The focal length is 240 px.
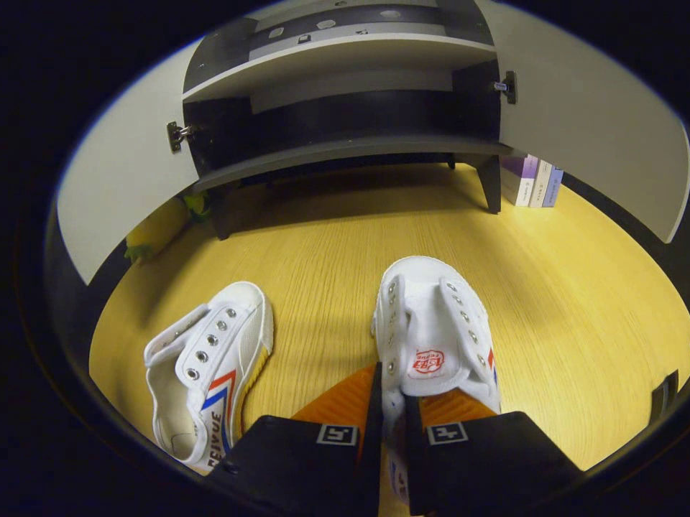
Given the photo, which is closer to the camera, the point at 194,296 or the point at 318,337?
the point at 318,337

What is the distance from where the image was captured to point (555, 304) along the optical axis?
6.00 inches

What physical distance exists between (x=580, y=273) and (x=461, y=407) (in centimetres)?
25.9

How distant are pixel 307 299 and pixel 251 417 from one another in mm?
144

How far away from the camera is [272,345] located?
0.192 metres

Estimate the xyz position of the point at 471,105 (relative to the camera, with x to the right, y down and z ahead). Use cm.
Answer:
(19.3, -30.2, 26.3)

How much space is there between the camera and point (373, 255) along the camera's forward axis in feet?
0.880

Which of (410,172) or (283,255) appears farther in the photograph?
(410,172)

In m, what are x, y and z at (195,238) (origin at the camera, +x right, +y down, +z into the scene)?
(-0.329, -0.051, 0.421)

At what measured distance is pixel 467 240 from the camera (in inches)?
10.16

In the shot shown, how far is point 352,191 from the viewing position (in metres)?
0.435

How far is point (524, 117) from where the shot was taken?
146 millimetres

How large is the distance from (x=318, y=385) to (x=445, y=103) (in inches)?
22.99

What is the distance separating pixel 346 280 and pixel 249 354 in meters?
0.131

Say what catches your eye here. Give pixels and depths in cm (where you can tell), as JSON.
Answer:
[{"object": "yellow wooden desk", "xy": [575, 301], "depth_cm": 14.5}, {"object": "white canvas shoe", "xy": [435, 338]}, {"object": "shoe cabinet", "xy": [343, 93], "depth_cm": 39.7}, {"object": "yellow plush toy", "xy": [157, 226]}]

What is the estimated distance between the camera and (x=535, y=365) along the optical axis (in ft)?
0.385

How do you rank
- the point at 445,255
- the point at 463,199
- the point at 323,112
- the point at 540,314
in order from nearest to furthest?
the point at 540,314, the point at 445,255, the point at 463,199, the point at 323,112

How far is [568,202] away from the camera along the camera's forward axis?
11.82 inches
